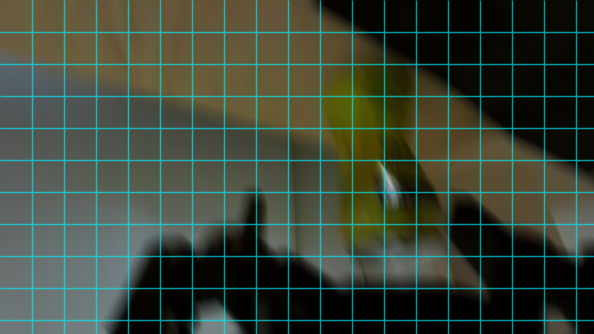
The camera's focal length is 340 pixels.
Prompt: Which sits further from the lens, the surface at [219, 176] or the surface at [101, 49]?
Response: The surface at [219, 176]

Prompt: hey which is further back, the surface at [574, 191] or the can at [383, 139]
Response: The surface at [574, 191]

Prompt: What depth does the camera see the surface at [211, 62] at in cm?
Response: Approximately 22.2 centimetres

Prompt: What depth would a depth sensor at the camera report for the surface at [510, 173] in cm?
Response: Approximately 36.2 centimetres

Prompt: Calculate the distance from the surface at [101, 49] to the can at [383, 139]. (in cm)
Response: Approximately 17.8 centimetres

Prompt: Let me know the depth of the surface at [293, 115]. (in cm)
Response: Approximately 27.7 centimetres

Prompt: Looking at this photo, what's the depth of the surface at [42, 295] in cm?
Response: Approximately 44.9 centimetres

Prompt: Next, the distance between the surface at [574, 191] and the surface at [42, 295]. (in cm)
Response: Approximately 68.9 centimetres

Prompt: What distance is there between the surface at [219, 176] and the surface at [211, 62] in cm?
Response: Approximately 38.5 centimetres

